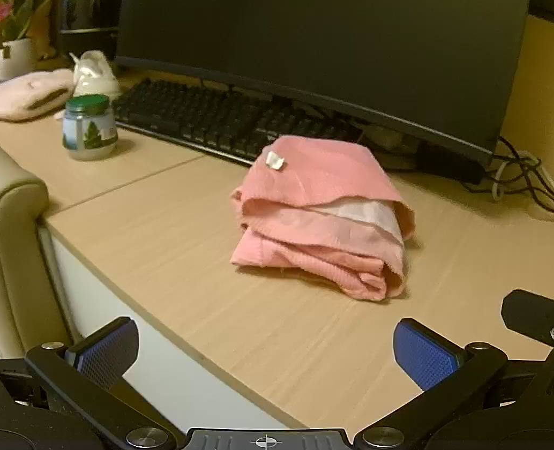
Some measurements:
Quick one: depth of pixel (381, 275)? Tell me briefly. Pixel (381, 275) sits 33.0cm from the camera.
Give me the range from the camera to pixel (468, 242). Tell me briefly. From where the picture was taken, pixel (468, 242) is about 43.9cm away.
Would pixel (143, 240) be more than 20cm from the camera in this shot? Yes.
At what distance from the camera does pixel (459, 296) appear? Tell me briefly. The range from the camera to pixel (459, 296) is 35.4cm.
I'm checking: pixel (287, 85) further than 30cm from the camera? Yes.
